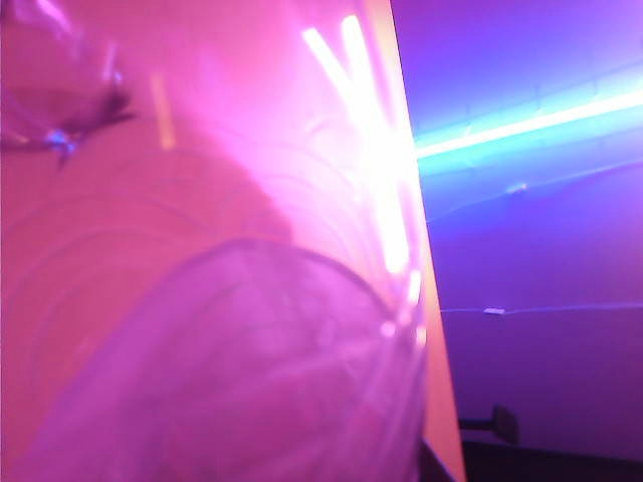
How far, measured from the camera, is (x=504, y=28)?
1576 mm

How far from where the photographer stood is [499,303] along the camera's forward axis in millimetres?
1640

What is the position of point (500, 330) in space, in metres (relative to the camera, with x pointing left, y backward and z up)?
(-0.621, -1.642, -0.327)

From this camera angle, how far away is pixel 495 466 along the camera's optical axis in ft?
4.610

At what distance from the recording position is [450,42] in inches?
66.06

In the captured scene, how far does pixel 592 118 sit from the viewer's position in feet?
4.822

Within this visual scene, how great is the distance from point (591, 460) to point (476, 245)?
2.435 ft

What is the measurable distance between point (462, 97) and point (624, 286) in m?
0.828

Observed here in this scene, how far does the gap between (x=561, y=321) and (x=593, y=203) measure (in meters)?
0.405

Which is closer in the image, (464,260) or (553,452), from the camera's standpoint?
(553,452)

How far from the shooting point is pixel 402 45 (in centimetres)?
178.4

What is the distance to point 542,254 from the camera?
156.4cm

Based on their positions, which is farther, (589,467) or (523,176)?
(523,176)

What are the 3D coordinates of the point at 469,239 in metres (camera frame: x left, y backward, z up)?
(-0.524, -1.684, 0.000)

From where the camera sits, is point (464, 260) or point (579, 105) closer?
point (579, 105)

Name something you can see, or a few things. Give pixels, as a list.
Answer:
- bottle [230, 351]

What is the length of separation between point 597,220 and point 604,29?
0.598 metres

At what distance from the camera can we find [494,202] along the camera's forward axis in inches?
64.32
